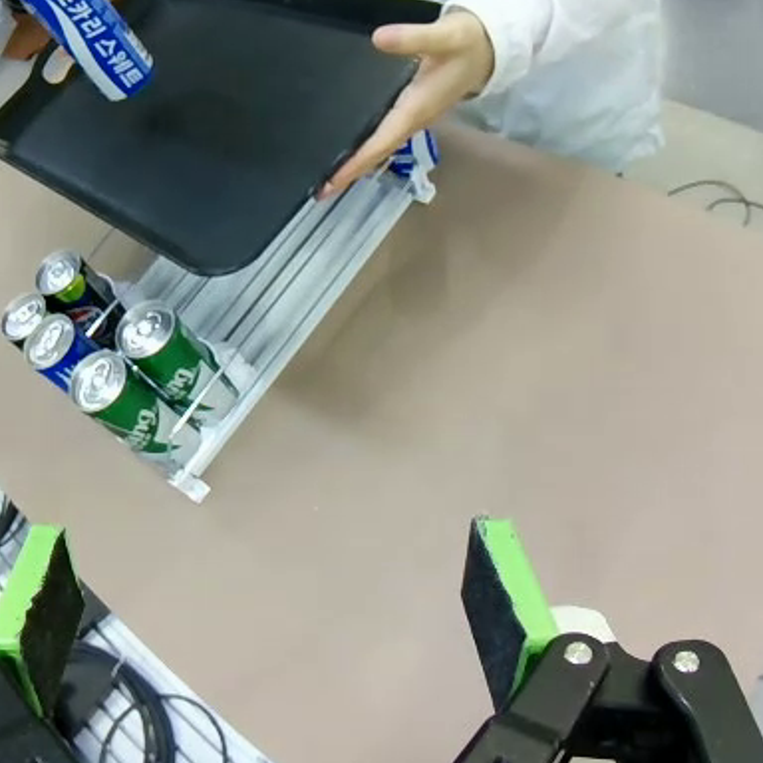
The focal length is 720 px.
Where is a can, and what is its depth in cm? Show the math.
Pixel: (155, 340)
Edges: (156, 382), (199, 341)
Span in the image = √((199 − 156)² + (382 − 341)²) = 59 px
Physical span ≈ 4.8 cm
Depth = focal length × physical span ÷ span in the image = 720 × 4.8 ÷ 59 = 58.6 cm
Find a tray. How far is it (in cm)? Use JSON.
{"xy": [271, 84], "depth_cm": 59.0}
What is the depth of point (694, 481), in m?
0.475
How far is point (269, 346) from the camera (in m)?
0.672
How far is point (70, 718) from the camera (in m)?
0.671
